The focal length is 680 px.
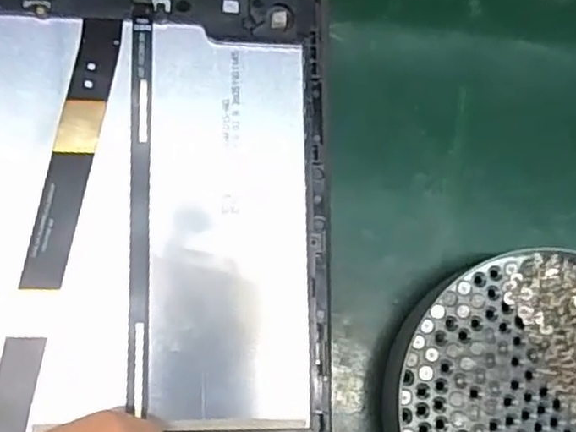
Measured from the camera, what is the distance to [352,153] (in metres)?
0.265

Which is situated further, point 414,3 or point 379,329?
point 414,3

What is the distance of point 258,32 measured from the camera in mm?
241

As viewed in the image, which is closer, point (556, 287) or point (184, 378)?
point (184, 378)

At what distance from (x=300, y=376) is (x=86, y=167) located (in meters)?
0.098

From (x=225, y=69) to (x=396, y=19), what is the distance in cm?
8.1

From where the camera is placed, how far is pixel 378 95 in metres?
0.272

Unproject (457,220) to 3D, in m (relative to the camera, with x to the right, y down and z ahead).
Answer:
(0.065, 0.002, 0.268)

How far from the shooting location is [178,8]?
23.7 cm

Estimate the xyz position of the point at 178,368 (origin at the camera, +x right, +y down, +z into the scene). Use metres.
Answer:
(-0.035, 0.049, 0.213)

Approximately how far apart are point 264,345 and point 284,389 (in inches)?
0.62

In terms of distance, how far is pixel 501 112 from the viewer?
283mm

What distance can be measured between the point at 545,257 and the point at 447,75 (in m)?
0.082

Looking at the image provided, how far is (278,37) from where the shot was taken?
0.796ft

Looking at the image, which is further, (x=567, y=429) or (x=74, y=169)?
(x=567, y=429)

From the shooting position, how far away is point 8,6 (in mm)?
226

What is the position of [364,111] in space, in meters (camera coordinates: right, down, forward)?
(0.029, -0.040, 0.269)

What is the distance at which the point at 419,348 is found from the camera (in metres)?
0.245

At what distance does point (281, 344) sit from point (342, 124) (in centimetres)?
9.2

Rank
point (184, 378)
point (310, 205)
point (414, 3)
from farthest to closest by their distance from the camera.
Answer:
point (414, 3)
point (310, 205)
point (184, 378)

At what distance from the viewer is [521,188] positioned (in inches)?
10.93

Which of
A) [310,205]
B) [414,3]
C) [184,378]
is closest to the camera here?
[184,378]
